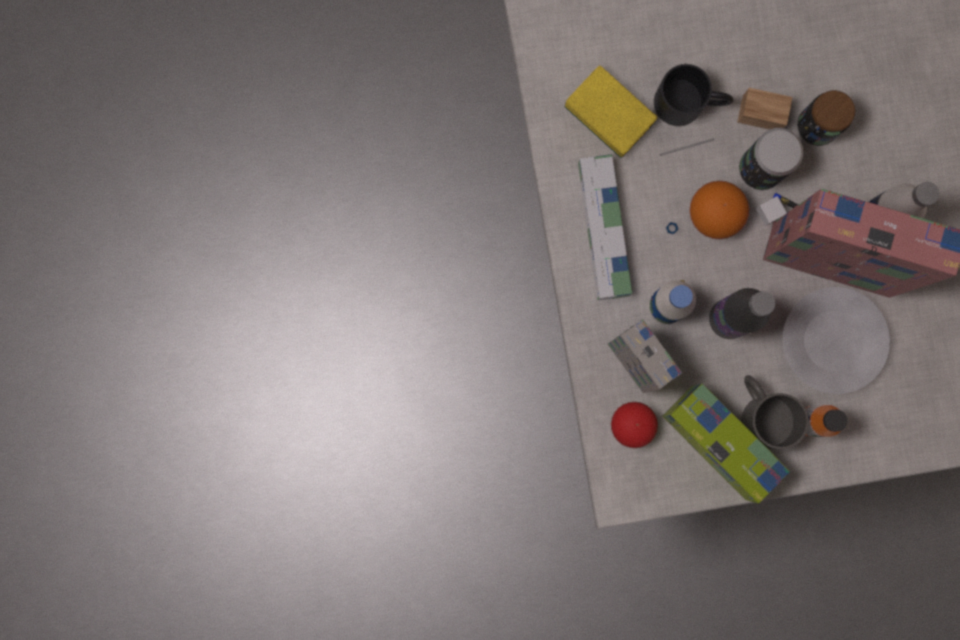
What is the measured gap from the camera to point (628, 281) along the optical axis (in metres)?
1.957

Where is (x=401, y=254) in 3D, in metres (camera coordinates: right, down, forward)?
(-0.155, -0.130, 2.746)

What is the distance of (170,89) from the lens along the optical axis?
109.09 inches

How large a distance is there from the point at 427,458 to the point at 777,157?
3.558 feet

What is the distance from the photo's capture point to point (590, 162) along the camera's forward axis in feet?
6.466

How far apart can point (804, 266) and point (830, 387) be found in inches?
6.97

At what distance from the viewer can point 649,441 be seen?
1.935 metres

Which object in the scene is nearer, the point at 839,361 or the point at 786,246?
the point at 786,246

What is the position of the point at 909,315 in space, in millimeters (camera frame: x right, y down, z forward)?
(618, -6, 1996)

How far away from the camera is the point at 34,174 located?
9.038 ft

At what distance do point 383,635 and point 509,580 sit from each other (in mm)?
266

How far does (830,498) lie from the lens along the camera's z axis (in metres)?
2.711

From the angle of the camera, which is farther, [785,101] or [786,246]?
[785,101]

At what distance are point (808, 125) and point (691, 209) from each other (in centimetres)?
20.3

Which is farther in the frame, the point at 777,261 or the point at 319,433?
the point at 319,433

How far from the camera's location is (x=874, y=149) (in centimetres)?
201.6

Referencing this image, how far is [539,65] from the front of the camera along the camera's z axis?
202.4cm
